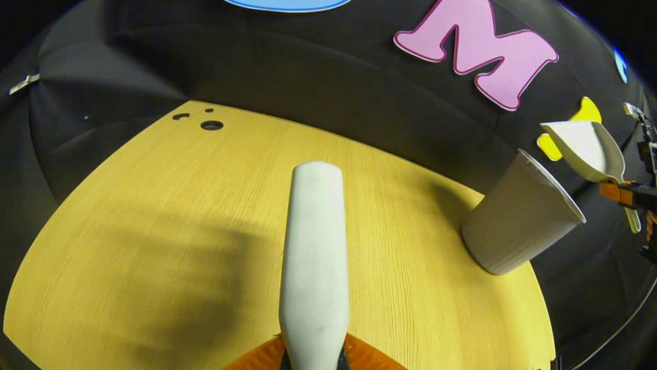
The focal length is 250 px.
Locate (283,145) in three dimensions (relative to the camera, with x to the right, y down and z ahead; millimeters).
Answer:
(-90, -93, 486)

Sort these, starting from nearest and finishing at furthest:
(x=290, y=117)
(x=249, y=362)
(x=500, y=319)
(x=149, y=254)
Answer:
(x=249, y=362) < (x=149, y=254) < (x=500, y=319) < (x=290, y=117)

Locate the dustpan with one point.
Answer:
[584,147]

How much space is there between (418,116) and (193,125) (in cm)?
49.6

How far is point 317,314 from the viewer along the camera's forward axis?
96mm

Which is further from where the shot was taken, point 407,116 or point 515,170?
point 407,116

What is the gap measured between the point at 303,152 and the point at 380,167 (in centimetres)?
17.9

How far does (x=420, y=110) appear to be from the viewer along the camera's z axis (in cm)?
51.6

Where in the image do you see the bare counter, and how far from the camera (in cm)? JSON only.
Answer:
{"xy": [151, 250], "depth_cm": 21.6}

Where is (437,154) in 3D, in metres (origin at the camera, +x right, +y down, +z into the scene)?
(0.287, -0.100, 0.603)

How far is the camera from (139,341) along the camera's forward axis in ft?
0.427

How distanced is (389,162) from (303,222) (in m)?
0.493

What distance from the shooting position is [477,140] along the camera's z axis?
543mm

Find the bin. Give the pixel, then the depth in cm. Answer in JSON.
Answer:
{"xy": [516, 213], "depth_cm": 35.0}

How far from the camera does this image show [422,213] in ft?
1.519

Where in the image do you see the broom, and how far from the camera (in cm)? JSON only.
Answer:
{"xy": [314, 250], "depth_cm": 11.9}

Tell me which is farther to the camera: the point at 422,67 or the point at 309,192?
the point at 422,67

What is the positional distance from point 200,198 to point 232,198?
4.6 cm

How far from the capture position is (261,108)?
56.5cm

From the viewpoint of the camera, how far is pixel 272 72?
1.576ft

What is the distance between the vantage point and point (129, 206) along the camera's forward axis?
24.9 centimetres
